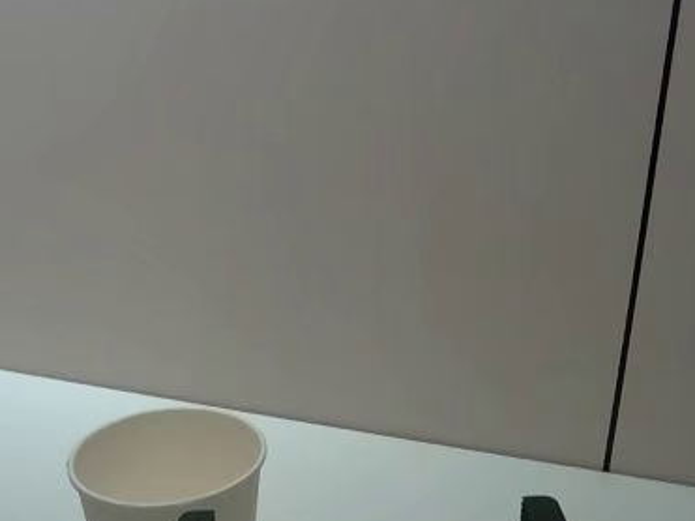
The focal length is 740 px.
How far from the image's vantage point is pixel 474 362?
1.756ft

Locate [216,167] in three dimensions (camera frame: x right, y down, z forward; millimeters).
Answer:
(-97, -68, 553)

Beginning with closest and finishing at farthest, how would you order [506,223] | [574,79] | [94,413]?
[574,79] < [506,223] < [94,413]

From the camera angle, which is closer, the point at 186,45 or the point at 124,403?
the point at 186,45

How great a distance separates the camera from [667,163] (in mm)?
455

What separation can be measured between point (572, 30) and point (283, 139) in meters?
0.203

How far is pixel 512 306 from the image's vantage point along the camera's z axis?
0.513 m

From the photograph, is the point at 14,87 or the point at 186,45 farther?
the point at 14,87

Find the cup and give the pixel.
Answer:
(141, 499)

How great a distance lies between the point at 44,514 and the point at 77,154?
27.3cm

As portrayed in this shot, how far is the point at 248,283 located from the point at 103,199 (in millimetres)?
135

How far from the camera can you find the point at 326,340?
568 mm

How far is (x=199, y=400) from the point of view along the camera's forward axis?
0.621 m

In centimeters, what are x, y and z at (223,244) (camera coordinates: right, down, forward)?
(-9.5, -1.2, 57.1)

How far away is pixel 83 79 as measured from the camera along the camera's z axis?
1.845 feet

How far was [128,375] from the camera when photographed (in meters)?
0.638

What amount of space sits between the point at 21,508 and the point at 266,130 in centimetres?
30.7

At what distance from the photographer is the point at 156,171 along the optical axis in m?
0.569
